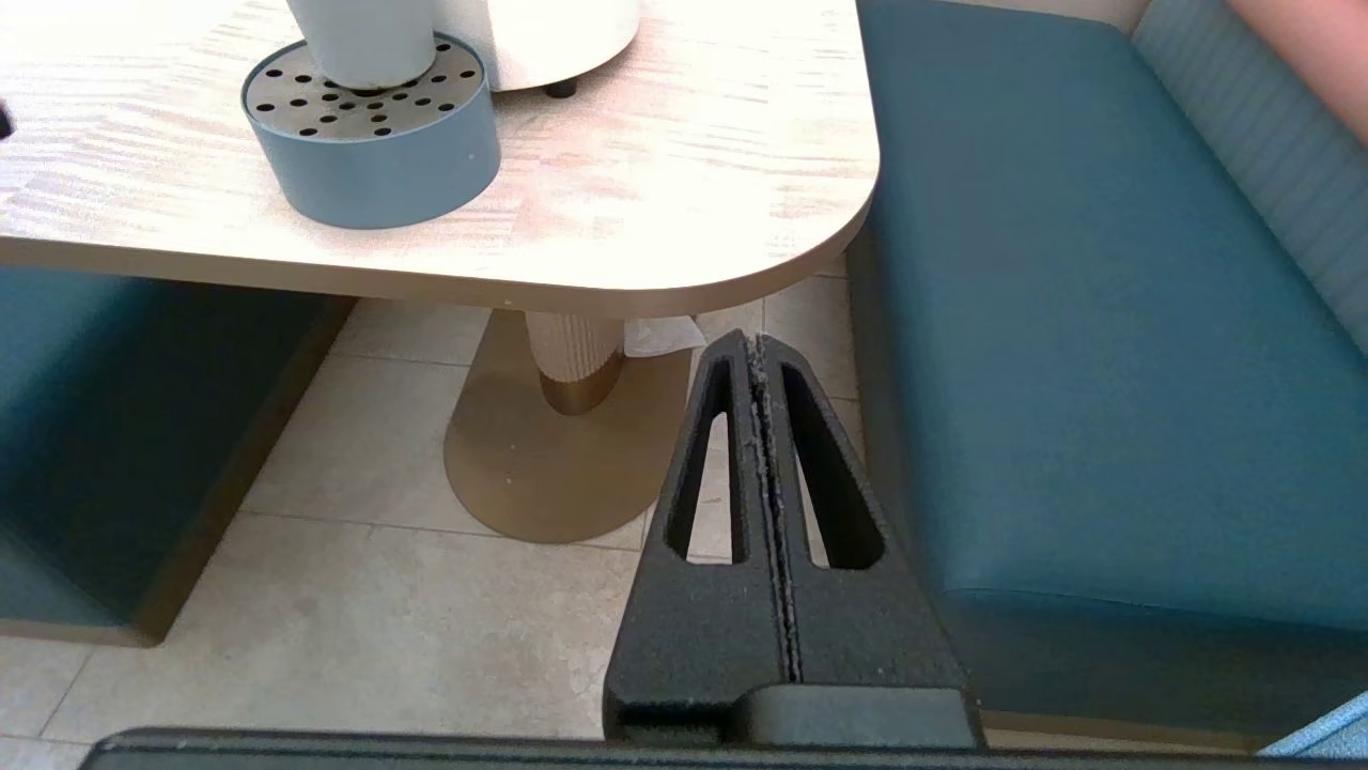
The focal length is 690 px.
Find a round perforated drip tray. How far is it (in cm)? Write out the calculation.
Location: (301, 105)
Endpoints: (244, 97), (480, 84)
Apparent span = sqrt((480 - 244)**2 + (97 - 84)**2) = 236 px
True span ~ 11.7 cm
Distance from the camera = focal length * true span / apparent span = 690 * 11.7 / 236 = 34.2 cm
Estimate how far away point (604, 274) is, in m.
0.34
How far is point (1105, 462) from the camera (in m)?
0.61
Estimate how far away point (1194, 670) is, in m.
0.65
